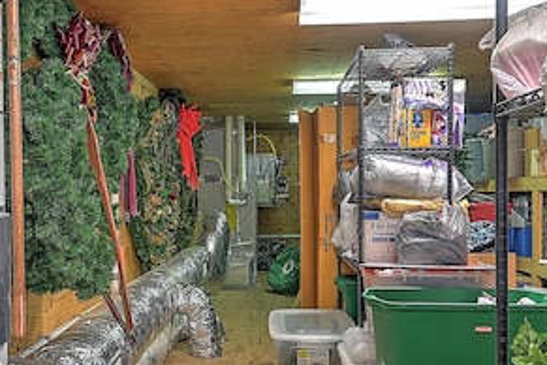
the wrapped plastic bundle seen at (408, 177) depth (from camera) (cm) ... 301
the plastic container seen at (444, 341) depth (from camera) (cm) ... 216
